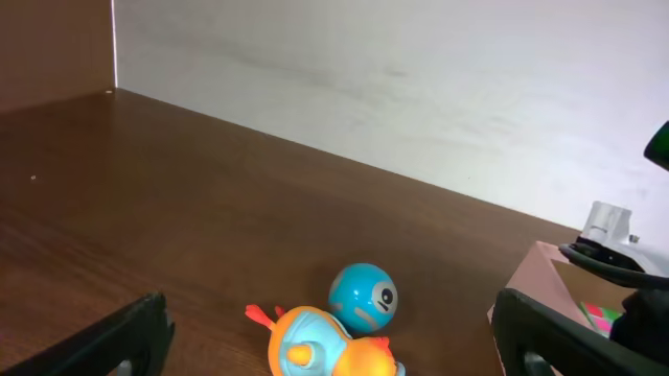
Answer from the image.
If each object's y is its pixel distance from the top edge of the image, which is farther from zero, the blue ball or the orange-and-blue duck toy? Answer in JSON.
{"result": "the orange-and-blue duck toy"}
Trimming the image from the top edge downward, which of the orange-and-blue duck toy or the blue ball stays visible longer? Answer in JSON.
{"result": "the orange-and-blue duck toy"}
